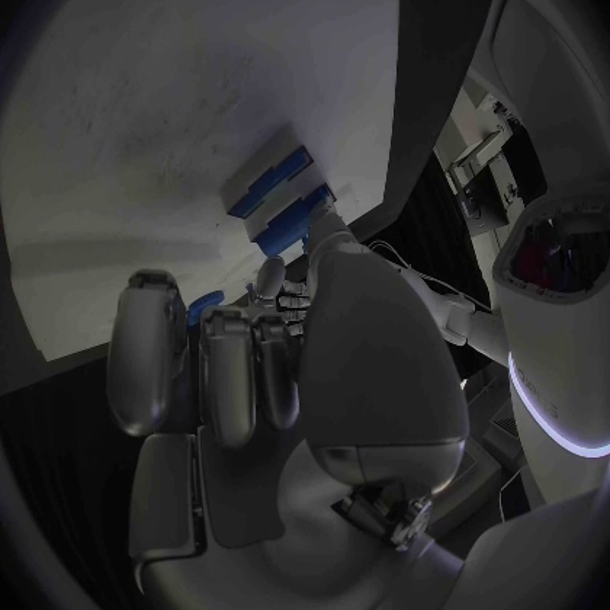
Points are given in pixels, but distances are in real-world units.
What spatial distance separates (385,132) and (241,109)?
0.404 ft

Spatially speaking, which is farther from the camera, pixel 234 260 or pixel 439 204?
pixel 439 204

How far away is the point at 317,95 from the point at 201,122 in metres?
0.056

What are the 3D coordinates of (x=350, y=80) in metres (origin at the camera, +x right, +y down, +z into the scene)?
(0.024, -0.090, 0.071)

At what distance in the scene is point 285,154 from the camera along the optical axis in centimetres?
9.0

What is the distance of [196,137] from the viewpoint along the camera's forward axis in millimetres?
63

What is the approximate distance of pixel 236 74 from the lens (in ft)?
0.159

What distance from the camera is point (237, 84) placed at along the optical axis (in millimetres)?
52

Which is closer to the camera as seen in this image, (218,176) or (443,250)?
(218,176)

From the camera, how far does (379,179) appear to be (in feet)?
0.708

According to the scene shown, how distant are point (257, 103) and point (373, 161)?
142 millimetres

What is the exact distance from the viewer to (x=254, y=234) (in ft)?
0.461

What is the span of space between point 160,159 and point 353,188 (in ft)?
0.628

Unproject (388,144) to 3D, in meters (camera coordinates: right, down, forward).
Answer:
(0.079, -0.117, 0.147)

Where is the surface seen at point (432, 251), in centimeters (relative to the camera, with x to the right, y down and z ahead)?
(83.7, -26.5, 111.2)

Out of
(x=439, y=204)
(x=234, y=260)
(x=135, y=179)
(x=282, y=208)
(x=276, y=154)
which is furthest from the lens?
(x=439, y=204)

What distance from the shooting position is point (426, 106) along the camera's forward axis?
11.2 centimetres

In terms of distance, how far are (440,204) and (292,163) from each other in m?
1.388

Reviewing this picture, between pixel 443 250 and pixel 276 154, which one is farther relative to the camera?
pixel 443 250

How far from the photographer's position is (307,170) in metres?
0.107

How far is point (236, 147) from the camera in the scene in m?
0.081

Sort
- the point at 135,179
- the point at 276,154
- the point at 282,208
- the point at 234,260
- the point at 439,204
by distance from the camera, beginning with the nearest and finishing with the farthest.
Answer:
the point at 135,179 < the point at 276,154 < the point at 282,208 < the point at 234,260 < the point at 439,204

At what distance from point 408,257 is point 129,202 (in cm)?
135.7
